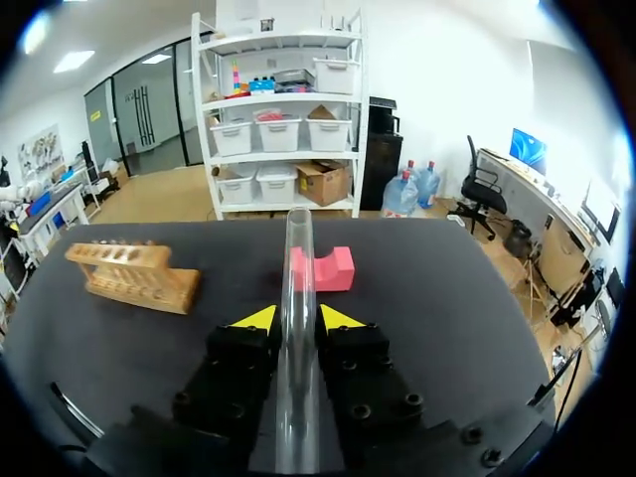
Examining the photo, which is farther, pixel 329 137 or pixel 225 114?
pixel 225 114

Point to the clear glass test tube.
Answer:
(296, 247)

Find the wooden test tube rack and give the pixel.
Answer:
[133, 273]

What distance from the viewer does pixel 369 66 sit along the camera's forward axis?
1.37 metres

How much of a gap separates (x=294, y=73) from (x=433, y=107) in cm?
143.0

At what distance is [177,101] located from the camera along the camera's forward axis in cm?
244.3

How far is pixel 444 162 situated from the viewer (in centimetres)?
189.7

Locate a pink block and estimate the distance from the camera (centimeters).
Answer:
(323, 268), 25.5 centimeters

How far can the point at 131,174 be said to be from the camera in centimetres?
305.7

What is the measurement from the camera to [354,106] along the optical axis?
157.8 cm

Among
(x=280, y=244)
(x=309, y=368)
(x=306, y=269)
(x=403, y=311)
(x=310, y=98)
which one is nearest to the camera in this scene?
(x=309, y=368)

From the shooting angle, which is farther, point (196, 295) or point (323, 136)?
point (323, 136)

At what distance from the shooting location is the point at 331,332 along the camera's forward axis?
0.264ft

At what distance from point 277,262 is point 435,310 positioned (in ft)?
0.76

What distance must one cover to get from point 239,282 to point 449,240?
1.243ft

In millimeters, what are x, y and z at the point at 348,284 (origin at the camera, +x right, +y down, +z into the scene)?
(55, 67, 252)

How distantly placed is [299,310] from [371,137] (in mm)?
1648

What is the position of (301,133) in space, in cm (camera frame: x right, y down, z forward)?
(-2.2, -75.8, 152.3)

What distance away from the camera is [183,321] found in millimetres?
212

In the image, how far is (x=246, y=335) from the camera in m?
0.07
